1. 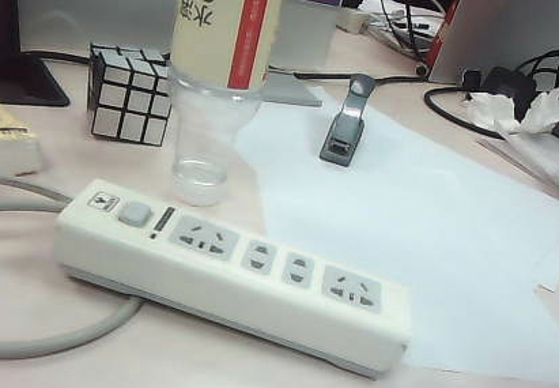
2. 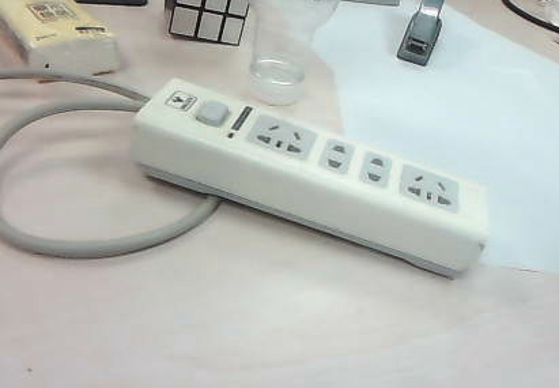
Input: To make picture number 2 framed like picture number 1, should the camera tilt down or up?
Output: Up
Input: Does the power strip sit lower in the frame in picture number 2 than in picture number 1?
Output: No
